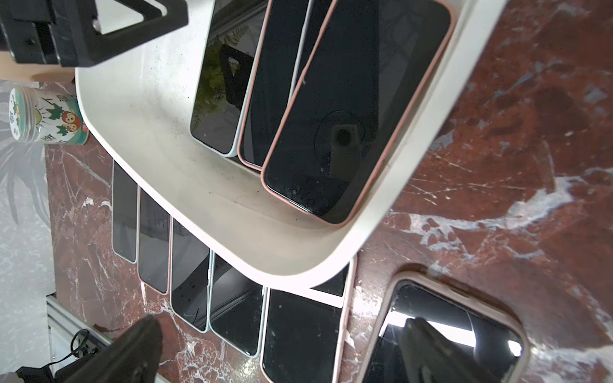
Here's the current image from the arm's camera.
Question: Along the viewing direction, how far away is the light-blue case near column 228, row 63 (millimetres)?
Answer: 228 millimeters

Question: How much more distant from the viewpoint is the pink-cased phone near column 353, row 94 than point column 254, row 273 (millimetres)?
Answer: 28 millimeters

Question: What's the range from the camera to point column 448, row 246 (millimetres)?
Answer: 187 millimeters

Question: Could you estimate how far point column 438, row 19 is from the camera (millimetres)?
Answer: 153 millimeters

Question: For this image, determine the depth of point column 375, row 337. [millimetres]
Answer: 210 millimeters

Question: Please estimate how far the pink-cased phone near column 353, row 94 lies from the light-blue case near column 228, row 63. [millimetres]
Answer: 129 millimeters

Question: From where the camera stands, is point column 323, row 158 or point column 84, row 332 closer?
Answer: point column 323, row 158

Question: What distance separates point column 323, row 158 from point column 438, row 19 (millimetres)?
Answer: 100 millimeters

